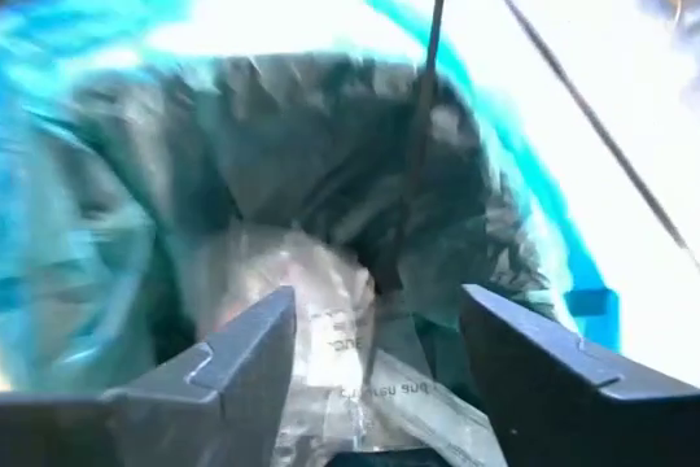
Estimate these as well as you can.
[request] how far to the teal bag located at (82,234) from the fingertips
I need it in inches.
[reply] 4
